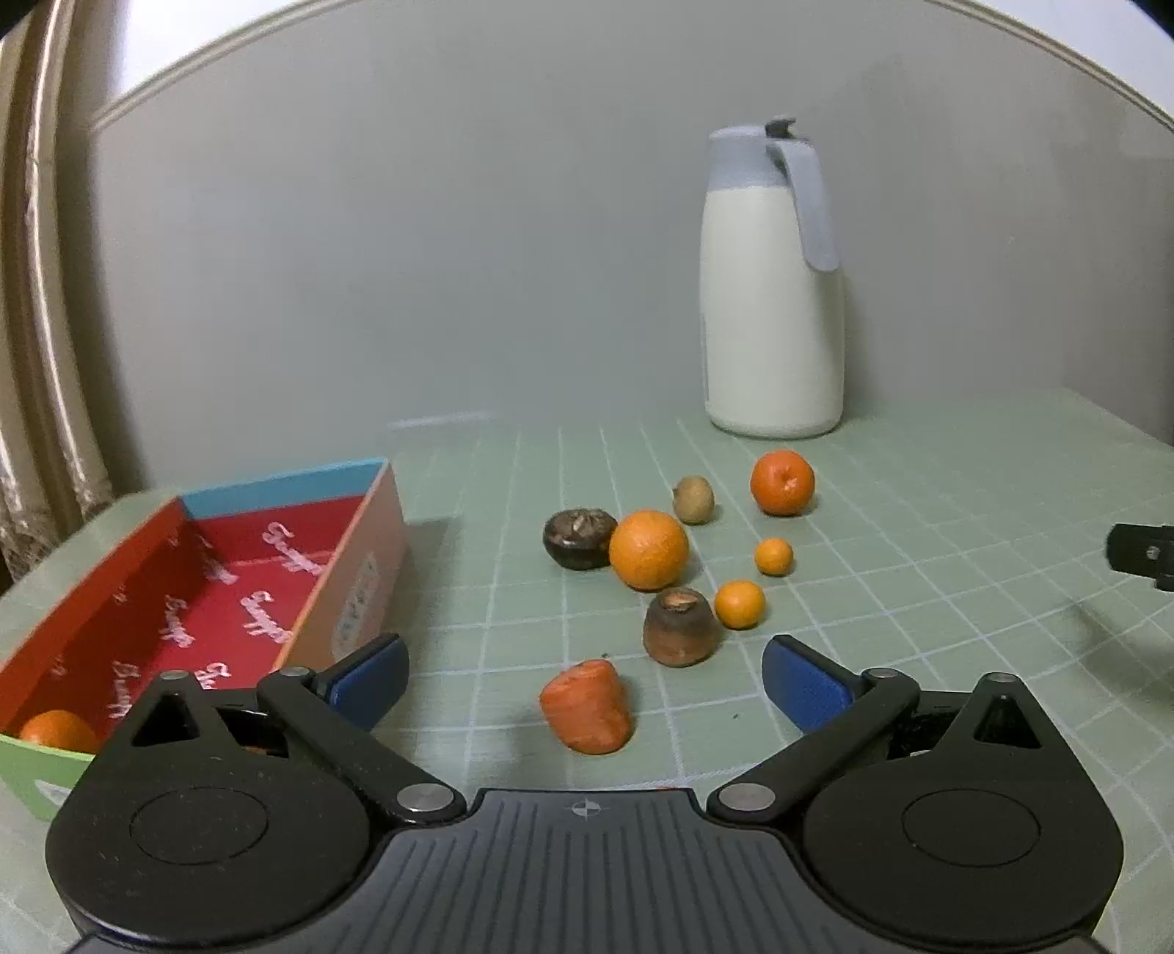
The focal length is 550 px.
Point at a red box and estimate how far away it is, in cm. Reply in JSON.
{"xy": [219, 585], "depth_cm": 28.7}
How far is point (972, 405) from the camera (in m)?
0.47
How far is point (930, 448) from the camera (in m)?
0.38
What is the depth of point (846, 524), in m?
0.29
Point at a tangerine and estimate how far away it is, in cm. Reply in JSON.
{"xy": [781, 482], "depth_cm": 29.4}
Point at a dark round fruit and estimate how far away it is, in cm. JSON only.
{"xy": [578, 537], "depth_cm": 27.2}
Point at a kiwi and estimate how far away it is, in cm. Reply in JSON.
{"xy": [692, 500], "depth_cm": 30.1}
